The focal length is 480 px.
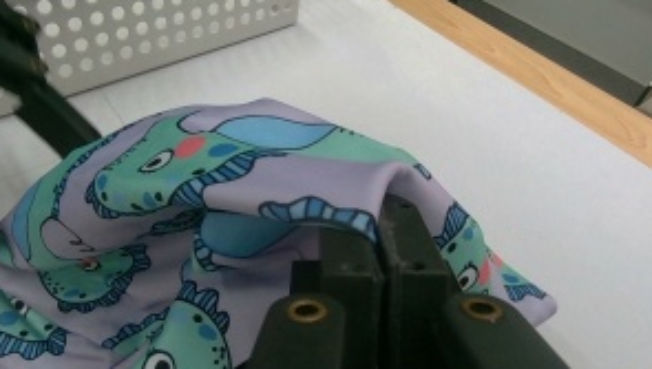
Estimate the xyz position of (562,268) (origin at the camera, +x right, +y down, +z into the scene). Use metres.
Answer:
(0.140, 0.050, 0.284)

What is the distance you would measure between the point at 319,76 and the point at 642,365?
0.29 m

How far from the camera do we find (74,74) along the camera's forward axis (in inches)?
13.38

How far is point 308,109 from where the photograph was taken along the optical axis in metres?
0.37

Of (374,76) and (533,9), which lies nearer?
(374,76)

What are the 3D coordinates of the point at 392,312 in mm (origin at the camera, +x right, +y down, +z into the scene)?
(11, 21, 78)

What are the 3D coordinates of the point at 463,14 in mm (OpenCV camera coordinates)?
(152, -189, 543)

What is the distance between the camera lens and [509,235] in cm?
29.8

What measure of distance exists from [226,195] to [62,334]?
0.13 meters

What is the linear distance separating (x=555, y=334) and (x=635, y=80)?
1.58 m

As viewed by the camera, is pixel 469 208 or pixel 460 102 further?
pixel 460 102

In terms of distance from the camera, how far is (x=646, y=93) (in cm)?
152.2

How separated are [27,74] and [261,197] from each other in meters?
0.16

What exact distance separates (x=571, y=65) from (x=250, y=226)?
174.1cm

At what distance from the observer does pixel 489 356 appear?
0.199ft

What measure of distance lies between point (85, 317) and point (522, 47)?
1.567ft

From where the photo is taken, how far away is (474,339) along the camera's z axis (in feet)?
0.21

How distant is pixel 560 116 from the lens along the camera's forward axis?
39.1cm

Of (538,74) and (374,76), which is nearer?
(374,76)

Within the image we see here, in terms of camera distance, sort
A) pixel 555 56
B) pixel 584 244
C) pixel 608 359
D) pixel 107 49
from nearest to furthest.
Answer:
pixel 608 359, pixel 584 244, pixel 107 49, pixel 555 56

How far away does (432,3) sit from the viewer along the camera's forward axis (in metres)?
0.56

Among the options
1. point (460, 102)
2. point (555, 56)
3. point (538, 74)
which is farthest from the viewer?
point (555, 56)

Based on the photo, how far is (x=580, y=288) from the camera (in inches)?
10.85
